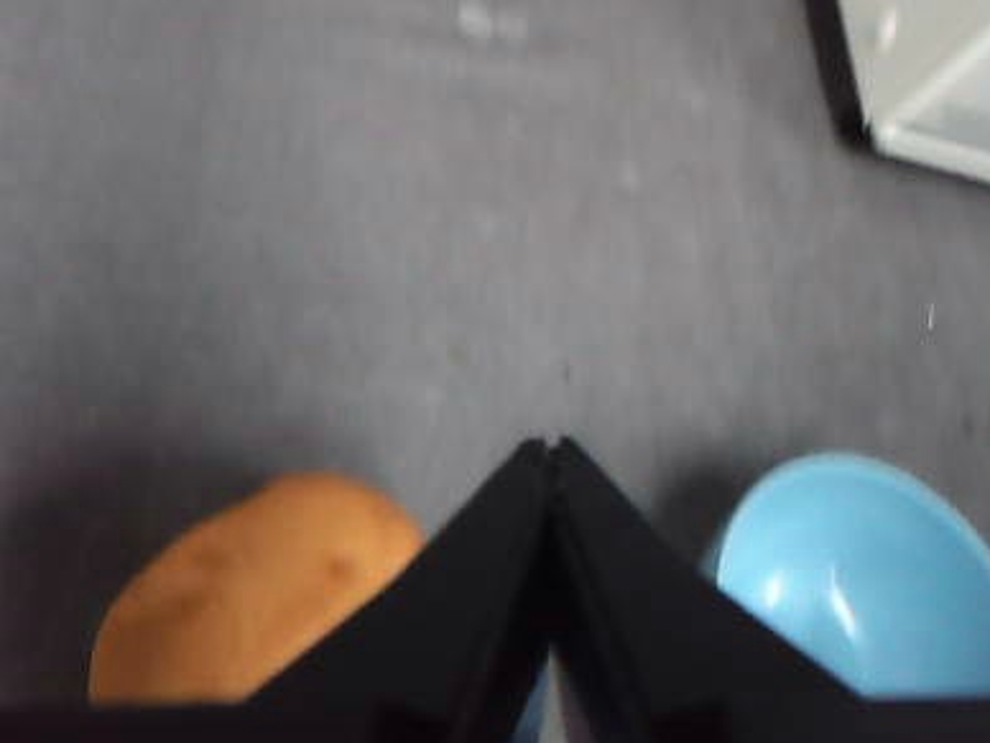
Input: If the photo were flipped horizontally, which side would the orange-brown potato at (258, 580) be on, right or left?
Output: right
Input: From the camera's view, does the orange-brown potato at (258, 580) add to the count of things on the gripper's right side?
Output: no
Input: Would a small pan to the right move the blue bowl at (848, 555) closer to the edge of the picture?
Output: no
